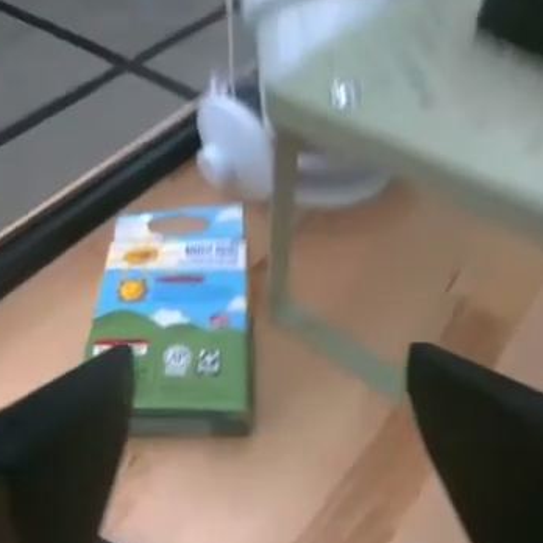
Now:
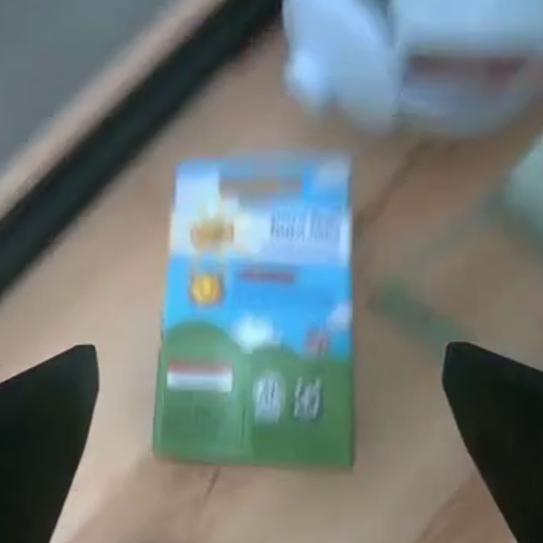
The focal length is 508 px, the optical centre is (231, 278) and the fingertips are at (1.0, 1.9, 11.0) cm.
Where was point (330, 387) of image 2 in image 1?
[228, 350]
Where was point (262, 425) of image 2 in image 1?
[170, 378]
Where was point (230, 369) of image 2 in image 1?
[145, 340]
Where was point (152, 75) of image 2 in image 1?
[108, 176]
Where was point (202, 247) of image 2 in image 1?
[131, 263]
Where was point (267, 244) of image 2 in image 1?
[182, 259]
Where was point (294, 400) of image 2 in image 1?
[198, 360]
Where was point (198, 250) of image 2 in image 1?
[129, 265]
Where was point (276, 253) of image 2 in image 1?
[189, 265]
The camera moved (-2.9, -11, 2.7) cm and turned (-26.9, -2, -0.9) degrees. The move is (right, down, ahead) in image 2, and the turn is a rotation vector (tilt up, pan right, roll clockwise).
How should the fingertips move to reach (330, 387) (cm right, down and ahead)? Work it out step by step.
In image 1: (228, 350)
Lens distortion: small
Without the rotation = (228, 350) rotated by (26.9, 2, 0.9) degrees = (247, 105)
Disparity in y = 105 - 387 = -282 px
Pixels from centre = 105 - 278 = -173 px
Depth = (focal length * move down - pixels from centre * move ahead) / disparity = (508 * (-11) - (-173) * 2.7) / (-282) = (-5588 - (-467.1)) / (-282) = -5120.9 / (-282) = 18.2 cm
Right of the camera = (x - centre x) * depth / focal length = (330 - 231) * 18.2 / 508 = 3.5 cm
Down from the camera = (y - centre y) * depth / focal length = (387 - 278) * 18.2 / 508 = 3.9 cm
From the fingertips = (right, down, depth) - fingertips = (3.5, 3.9, 18.2) - (1.0, 1.9, 11.0) = (2.5, 2.0, 7.2) cm
If I closed now, would that point be between the fingertips? no
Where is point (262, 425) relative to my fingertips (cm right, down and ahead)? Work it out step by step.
In image 1: (170, 378)
Lens distortion: small
Without the rotation = (170, 378) rotated by (26.9, 2, 0.9) degrees = (188, 134)
Disparity in y = 134 - 425 = -291 px
Pixels from centre = 134 - 278 = -144 px
Depth = (focal length * move down - pixels from centre * move ahead) / disparity = (508 * (-11) - (-144) * 2.7) / (-291) = (-5588 - (-388.8)) / (-291) = -5199.2 / (-291) = 17.9 cm
Right of the camera = (x - centre x) * depth / focal length = (262 - 231) * 17.9 / 508 = 1.1 cm
Down from the camera = (y - centre y) * depth / focal length = (425 - 278) * 17.9 / 508 = 5.2 cm
From the fingertips = (right, down, depth) - fingertips = (1.1, 5.2, 17.9) - (1.0, 1.9, 11.0) = (0.1, 3.3, 6.9) cm
If I closed now, would that point be between the fingertips? no
